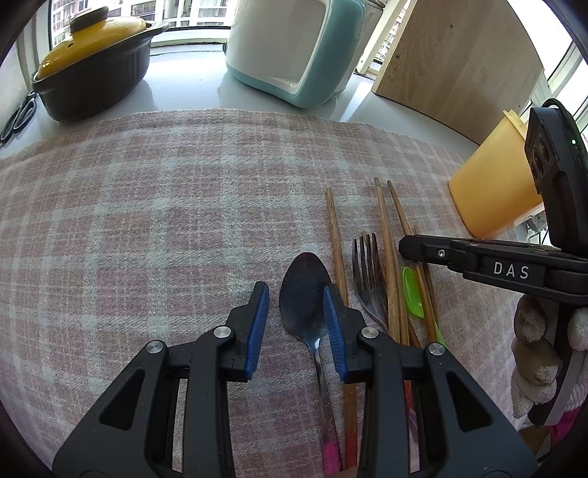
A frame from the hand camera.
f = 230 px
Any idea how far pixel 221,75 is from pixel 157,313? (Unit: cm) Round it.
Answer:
27
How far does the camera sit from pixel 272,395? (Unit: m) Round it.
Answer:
0.10
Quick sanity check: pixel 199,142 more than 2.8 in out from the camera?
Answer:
yes
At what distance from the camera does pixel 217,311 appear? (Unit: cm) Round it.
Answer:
11
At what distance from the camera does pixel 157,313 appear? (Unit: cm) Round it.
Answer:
10
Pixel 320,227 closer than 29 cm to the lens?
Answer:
yes
